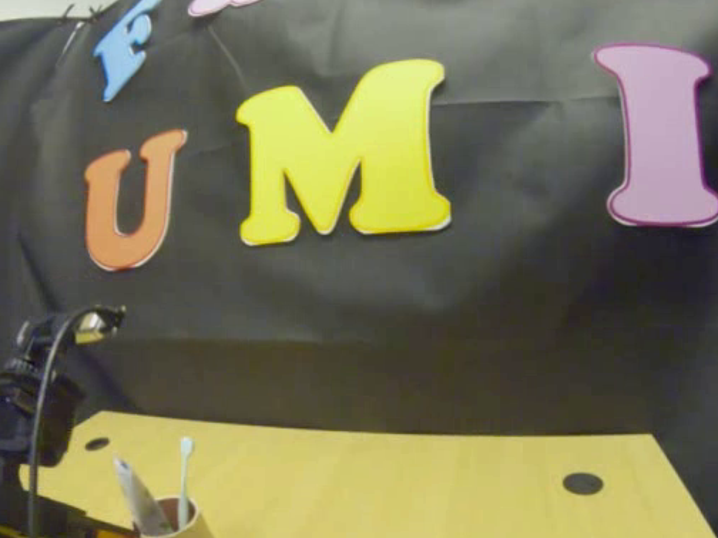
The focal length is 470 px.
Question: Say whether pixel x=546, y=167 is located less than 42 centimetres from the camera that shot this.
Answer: no

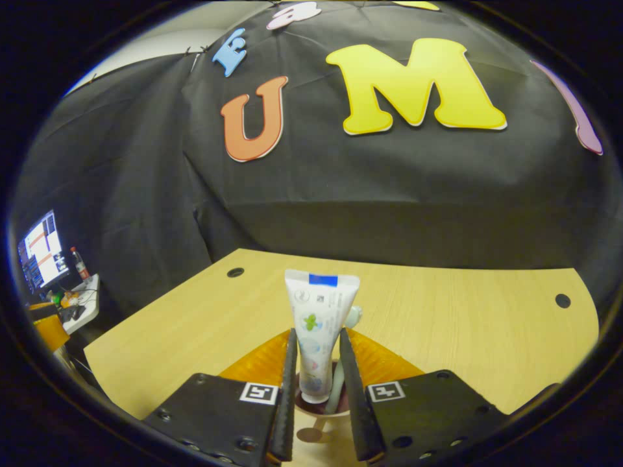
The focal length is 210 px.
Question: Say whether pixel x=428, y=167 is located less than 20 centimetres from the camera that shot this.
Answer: no

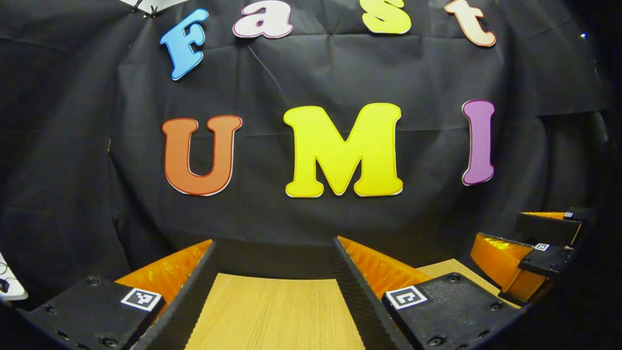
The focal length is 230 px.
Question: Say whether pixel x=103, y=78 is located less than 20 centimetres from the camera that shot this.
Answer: no

